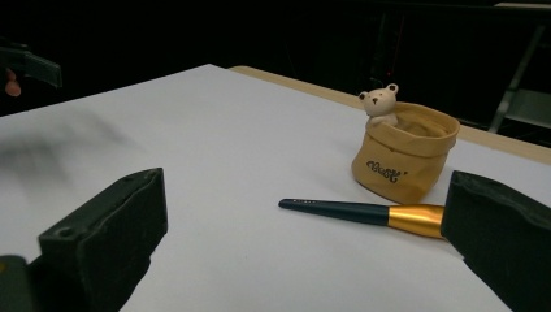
Input: Which one's nearer, the surface at (343,52) or the surface at (467,200)?
Output: surface at (467,200)
Input: What distance separates the surface at (497,121) from the surface at (467,200) in mm? Just the number.
Output: 1639
Input: Which sits further from the lens, the surface at (497,121) or the surface at (351,222)?
Output: surface at (497,121)
Input: Measure the surface at (196,248) to the surface at (332,73), straight line. (Unit: mm) Just the number.
Output: 1365
